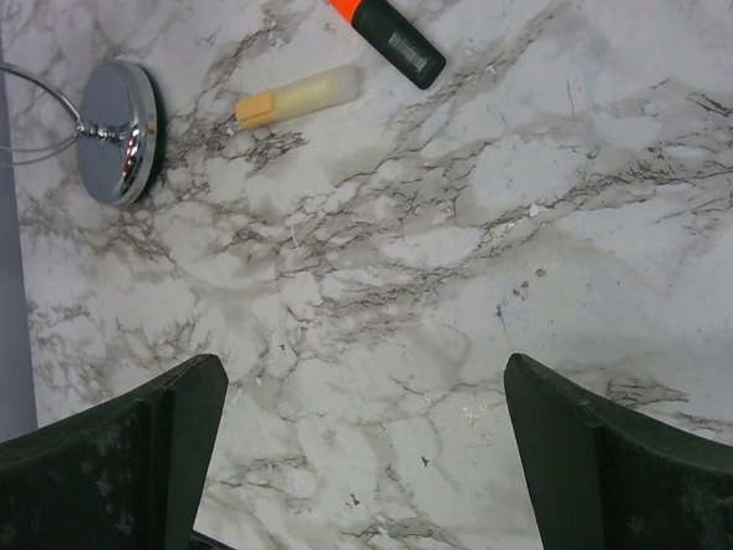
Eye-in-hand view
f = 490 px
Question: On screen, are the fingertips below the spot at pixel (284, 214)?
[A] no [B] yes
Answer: B

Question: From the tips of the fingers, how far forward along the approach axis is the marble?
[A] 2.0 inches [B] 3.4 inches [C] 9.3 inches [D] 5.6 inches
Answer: D

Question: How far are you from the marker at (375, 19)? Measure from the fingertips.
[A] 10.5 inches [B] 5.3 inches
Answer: A

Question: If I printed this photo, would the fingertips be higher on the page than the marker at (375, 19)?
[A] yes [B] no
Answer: B

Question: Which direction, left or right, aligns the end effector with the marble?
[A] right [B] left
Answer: A

